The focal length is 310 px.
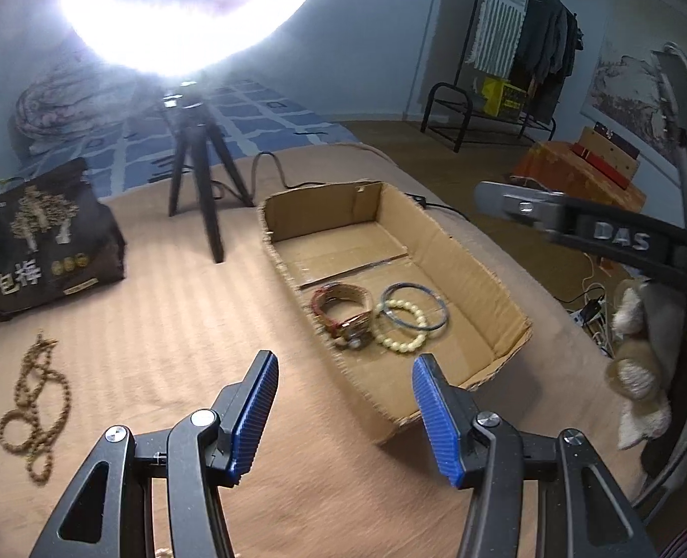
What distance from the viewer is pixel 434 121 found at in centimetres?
203.1

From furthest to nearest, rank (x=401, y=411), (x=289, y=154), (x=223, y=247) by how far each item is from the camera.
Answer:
(x=289, y=154) > (x=223, y=247) > (x=401, y=411)

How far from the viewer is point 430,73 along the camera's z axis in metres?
1.758

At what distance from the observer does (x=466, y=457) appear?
0.215ft

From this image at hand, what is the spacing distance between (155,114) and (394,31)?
150.5 cm

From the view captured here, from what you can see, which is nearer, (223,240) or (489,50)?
(223,240)

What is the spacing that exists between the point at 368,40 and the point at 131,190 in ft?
5.487

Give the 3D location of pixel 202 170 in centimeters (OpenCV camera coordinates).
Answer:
(-15.2, -11.7, 29.2)

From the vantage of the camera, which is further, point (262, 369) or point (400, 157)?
point (400, 157)

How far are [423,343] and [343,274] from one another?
112 millimetres

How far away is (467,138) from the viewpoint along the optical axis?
72.55 inches

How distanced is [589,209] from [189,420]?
153 millimetres

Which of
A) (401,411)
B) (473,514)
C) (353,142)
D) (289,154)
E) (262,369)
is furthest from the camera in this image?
(353,142)

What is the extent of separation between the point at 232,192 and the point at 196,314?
0.226 m

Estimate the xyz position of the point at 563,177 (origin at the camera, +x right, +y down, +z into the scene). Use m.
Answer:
(1.099, -0.510, 1.192)

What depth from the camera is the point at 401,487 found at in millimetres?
190

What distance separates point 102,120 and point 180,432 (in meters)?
1.095

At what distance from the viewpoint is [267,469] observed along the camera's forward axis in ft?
0.617

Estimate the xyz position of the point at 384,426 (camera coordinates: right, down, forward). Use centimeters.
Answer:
(2.7, 9.6, 18.2)

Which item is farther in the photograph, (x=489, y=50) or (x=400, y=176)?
(x=489, y=50)

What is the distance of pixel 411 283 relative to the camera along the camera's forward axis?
0.331 m

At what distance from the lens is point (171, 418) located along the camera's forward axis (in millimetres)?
199

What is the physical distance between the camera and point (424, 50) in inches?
62.85
